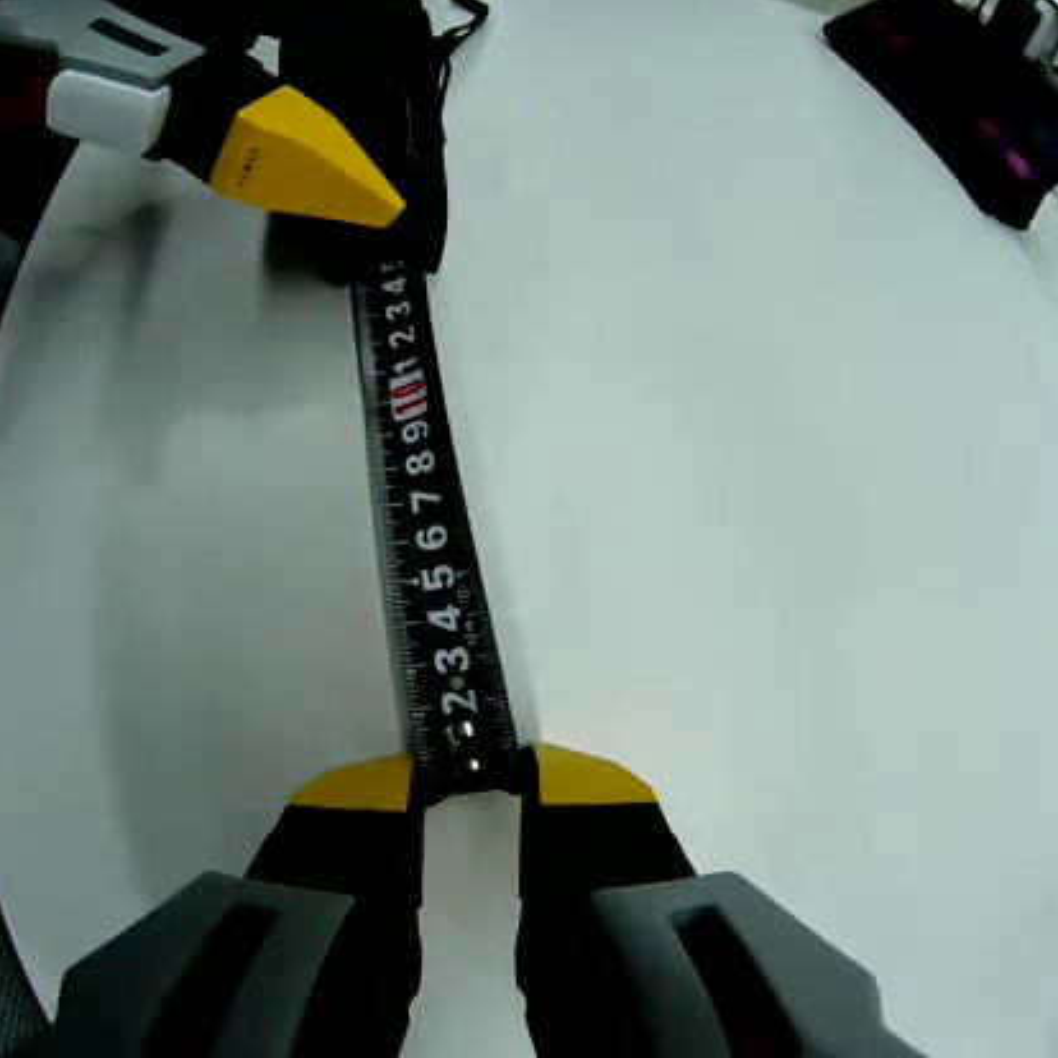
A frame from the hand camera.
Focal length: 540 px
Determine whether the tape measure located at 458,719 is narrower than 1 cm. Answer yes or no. no
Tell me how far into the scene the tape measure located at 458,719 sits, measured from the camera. about 0.112 m
